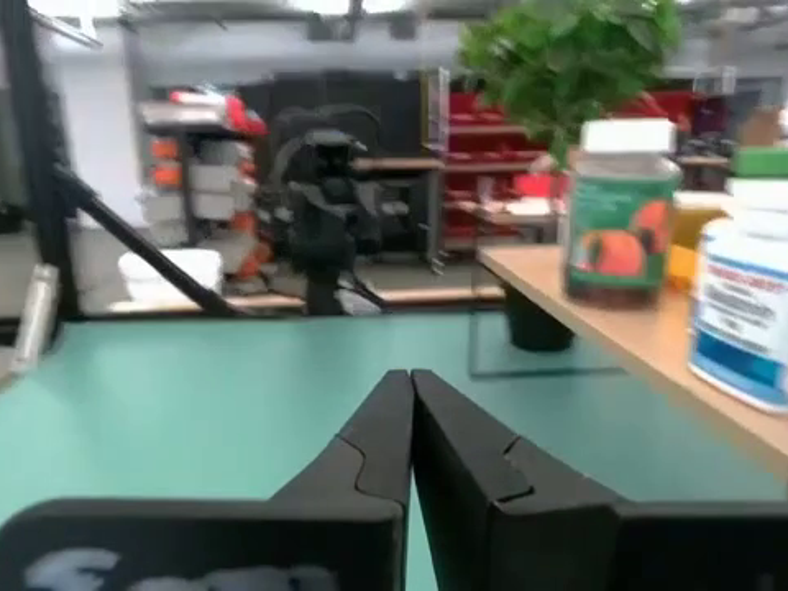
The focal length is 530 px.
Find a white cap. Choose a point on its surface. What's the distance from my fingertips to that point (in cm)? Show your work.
Where the fingertips would meet: pixel (406, 389), depth ≈ 10.9 cm
White cap: pixel (613, 137), depth ≈ 30.9 cm
Ahead = object depth − fingertip depth = 30.9 − 10.9 = 20.0 cm
Right of the fingertips ≈ 14.0 cm
Down from the fingertips ≈ -11.3 cm
Straight-line distance = √(ahead² + right² + down²) = √(20.0² + 14.0² + (-11.3)²) = 26.9 cm
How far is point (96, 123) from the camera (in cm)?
399.7
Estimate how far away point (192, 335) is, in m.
0.739
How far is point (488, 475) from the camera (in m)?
0.063
